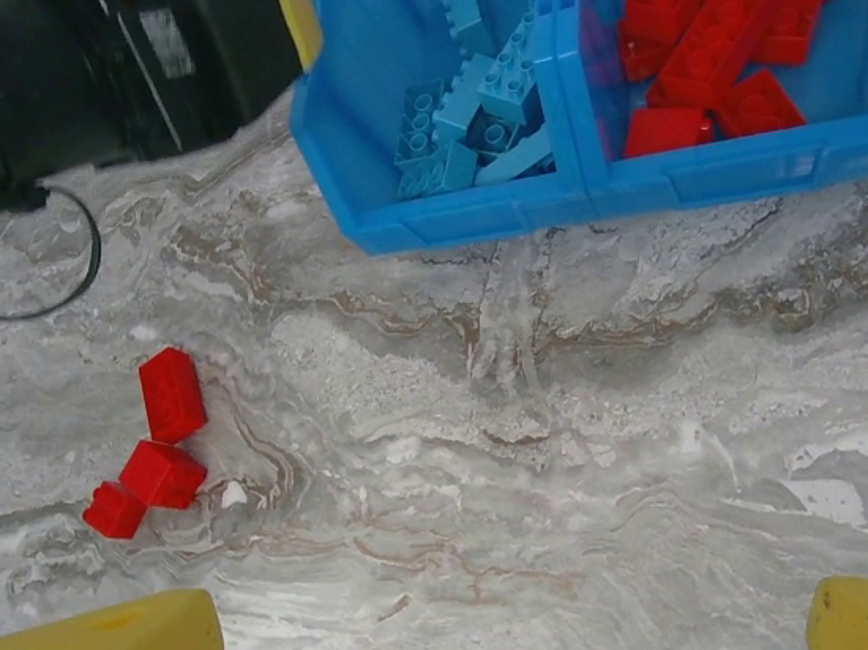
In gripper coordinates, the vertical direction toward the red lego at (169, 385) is down.
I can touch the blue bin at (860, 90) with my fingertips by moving 19 centimeters to the right, 7 centimeters up and 29 centimeters forward.
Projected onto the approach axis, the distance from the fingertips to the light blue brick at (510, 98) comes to 33 centimeters.
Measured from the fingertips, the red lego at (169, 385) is 42 centimeters away.
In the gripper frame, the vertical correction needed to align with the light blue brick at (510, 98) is 7 centimeters up.
